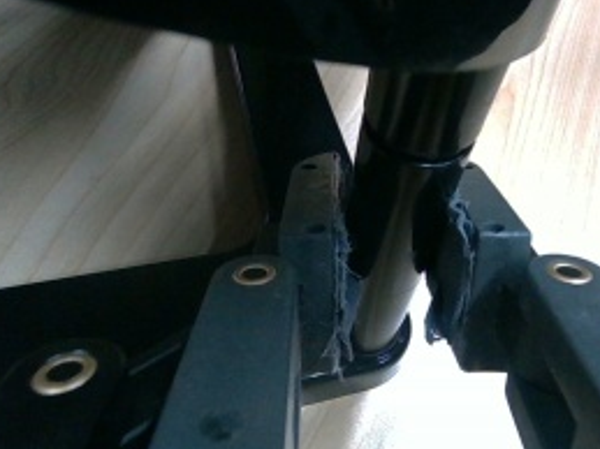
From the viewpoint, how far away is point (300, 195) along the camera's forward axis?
93 mm

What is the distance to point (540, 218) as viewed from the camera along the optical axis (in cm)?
15.6

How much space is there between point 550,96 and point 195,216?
145mm

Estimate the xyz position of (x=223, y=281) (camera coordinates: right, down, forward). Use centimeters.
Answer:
(-1.1, 0.8, 7.6)

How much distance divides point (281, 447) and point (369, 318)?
0.177 feet

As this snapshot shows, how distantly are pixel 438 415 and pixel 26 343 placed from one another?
0.303 feet

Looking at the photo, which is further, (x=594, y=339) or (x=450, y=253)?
(x=450, y=253)

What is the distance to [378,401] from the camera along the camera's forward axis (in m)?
0.123

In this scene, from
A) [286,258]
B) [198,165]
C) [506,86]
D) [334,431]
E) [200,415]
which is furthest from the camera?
[506,86]

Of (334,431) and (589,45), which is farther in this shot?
(589,45)

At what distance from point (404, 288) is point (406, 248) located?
0.034 feet

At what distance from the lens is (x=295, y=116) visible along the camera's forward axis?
0.543 ft

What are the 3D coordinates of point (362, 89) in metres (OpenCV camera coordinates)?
(0.024, -0.052, 0.191)

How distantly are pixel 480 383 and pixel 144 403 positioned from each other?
0.091 m

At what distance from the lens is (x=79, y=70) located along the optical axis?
0.189m

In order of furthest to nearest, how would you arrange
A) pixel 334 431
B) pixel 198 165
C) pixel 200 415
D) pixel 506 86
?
1. pixel 506 86
2. pixel 198 165
3. pixel 334 431
4. pixel 200 415

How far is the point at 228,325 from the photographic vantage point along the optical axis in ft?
0.219

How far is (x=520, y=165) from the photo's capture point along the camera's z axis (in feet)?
0.555

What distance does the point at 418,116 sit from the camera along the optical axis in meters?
0.072

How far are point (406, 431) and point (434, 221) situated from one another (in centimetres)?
5.9

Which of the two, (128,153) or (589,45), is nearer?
(128,153)

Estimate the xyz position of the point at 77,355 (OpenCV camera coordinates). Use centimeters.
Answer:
(-2.7, 1.6, 6.6)

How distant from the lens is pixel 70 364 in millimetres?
65
